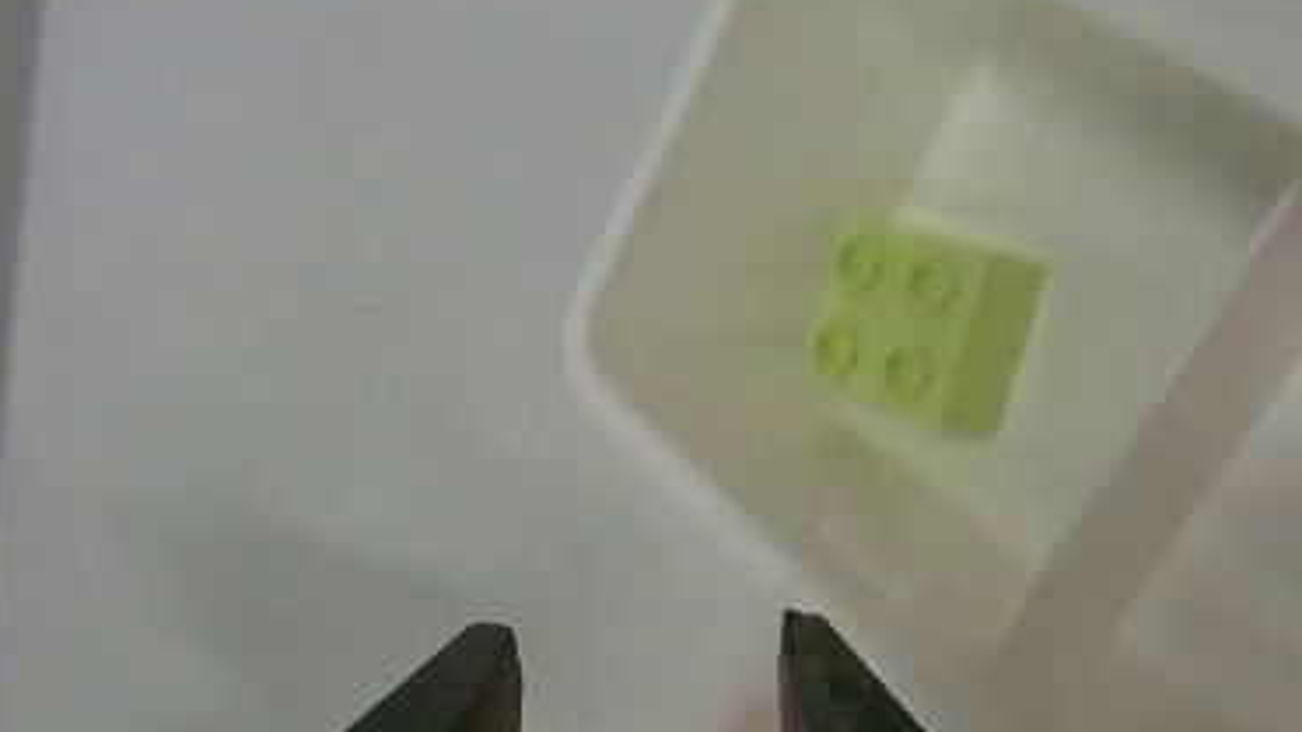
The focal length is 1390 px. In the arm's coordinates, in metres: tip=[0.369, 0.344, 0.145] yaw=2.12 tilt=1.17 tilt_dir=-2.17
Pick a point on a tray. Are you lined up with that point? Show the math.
Tray: at (761, 513)
Where the gripper would land if lowered vertically: (1010, 643)
Error right in the image ≈ -0.030 m
Error up in the image ≈ 0.020 m
Image right, in the arm's axes = (cos(yaw), sin(yaw)) = (cos(2.12), sin(2.12)) = (-0.522, 0.853)
Image up, in the arm's axes = (-sin(yaw), cos(yaw)) = (-0.853, -0.522)
Move = error right · image right + error up · image up = -0.030 · (-0.522, 0.853) + 0.020 · (-0.853, -0.522) = (-0.001, -0.036) m
Goal = tip + move = (0.369, 0.344) + (-0.001, -0.036) = (0.368, 0.308) m
Distance to move = √((-0.001)² + (-0.036)²) = 0.036 m
Lined up (within 0.02 m)? 0.036 ≥ 0.02, so no
